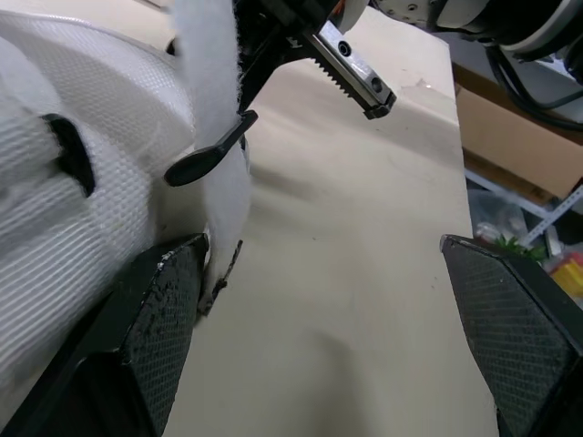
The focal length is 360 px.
1. Figure out the depth difference between the spot at pixel (300,366) and the closer spot at pixel (127,56)
Measure in millimeters. Answer in a sentence.
The spot at pixel (300,366) sits 22 millimetres further back.
2. From the spot at pixel (553,41), how far is the spot at pixel (322,144)? Measure in millimeters. Answer in a sentence.
My estimate is 148 millimetres.
3. From where this photo was taken, how far away is the spot at pixel (312,134)? Measure in millimeters. Tell me briefly.
Maybe 219 millimetres.
4. how far away is the spot at pixel (322,144) from the camera in this shot
Measure in millimeters. Answer in a sentence.
The camera is 215 millimetres from the spot at pixel (322,144).
5. At what distance from the camera does the spot at pixel (264,62) appear? Measure in millimeters. Tell me briefly.
145 millimetres.
6. Quick one: how much further out is the spot at pixel (553,41) than the spot at pixel (105,37)? Measure in millimeters. Tell me briefly.
About 117 millimetres further away.
